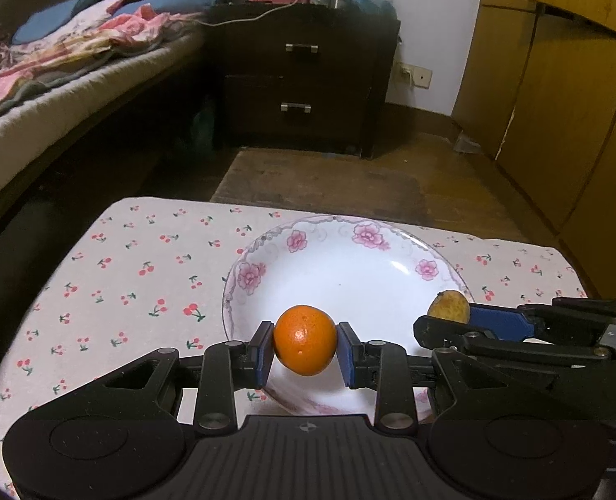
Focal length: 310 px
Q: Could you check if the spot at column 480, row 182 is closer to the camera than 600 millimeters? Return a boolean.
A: False
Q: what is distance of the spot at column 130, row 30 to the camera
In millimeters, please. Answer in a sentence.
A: It's about 432 millimeters away.
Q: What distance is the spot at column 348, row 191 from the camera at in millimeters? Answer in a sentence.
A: I'd say 391 millimeters.
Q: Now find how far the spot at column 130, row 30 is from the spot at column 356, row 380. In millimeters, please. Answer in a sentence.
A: They're about 707 millimeters apart.
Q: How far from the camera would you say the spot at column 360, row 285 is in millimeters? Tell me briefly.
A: 253 millimeters from the camera.
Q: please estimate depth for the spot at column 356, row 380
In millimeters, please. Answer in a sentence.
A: It's about 104 millimeters away.
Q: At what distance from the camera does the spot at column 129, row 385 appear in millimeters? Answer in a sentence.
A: The camera is 75 millimeters from the spot at column 129, row 385.
